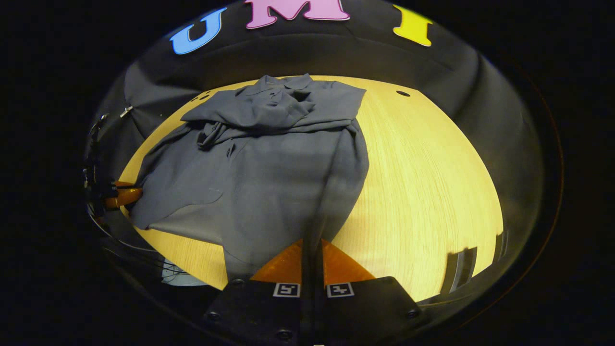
[request] What's the range from the camera to pixel column 410, row 140?
[reply] The distance between the lens and pixel column 410, row 140 is 9.1 in.
[request] How far from the camera would you say pixel column 381, row 87 is?
[reply] Relative to the camera, pixel column 381, row 87 sits at a depth of 16.7 in.
[request] At what distance from the camera does pixel column 230, row 175 appear?
[reply] Along the camera's viewing axis, pixel column 230, row 175 is 7.9 in out.
[request] I'm checking: pixel column 223, row 88 further than 41 in from the camera? Write 1 for yes and 0 for no.
[reply] 0
[request] For this image, determine the depth of pixel column 310, row 237.
[reply] The camera is separated from pixel column 310, row 237 by 5.6 in.
